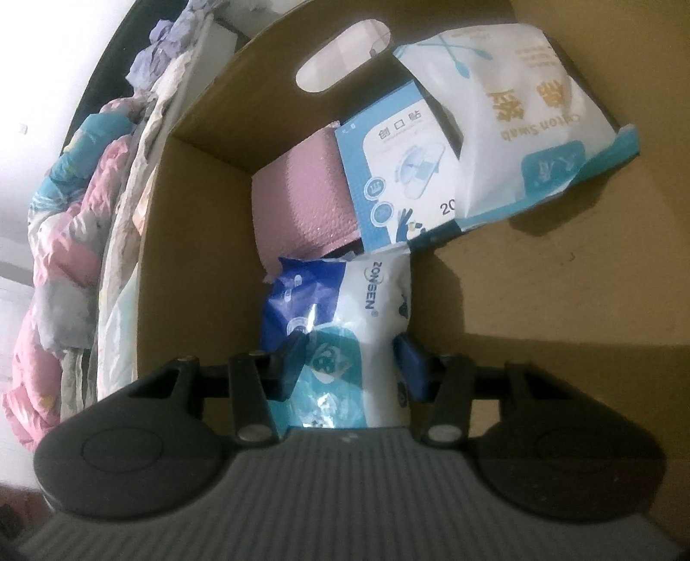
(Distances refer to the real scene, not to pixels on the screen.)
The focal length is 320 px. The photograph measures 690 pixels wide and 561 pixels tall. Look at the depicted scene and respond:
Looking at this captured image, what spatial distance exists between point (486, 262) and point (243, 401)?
0.461 feet

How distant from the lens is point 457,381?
3.08 inches

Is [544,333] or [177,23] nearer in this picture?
[544,333]

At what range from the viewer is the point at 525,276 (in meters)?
0.149

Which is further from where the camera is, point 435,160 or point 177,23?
point 177,23

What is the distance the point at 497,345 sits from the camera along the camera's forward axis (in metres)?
0.149

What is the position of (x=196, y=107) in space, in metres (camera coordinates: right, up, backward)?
(-0.118, 0.120, -0.203)

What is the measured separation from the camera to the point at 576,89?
0.390ft

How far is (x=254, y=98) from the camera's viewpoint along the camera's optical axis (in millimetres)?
211

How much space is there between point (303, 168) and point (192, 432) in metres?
0.205

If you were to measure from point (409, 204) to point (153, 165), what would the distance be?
709 millimetres

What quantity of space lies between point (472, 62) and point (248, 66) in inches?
5.79

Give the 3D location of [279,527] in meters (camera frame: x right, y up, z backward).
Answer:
(-0.011, -0.039, -0.035)

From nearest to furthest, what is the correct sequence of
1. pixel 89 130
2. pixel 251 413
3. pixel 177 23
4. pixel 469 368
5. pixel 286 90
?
pixel 251 413, pixel 469 368, pixel 286 90, pixel 89 130, pixel 177 23

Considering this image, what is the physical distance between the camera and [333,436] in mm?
57

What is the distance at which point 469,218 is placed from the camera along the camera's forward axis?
0.472ft

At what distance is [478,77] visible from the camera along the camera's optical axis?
0.441 ft
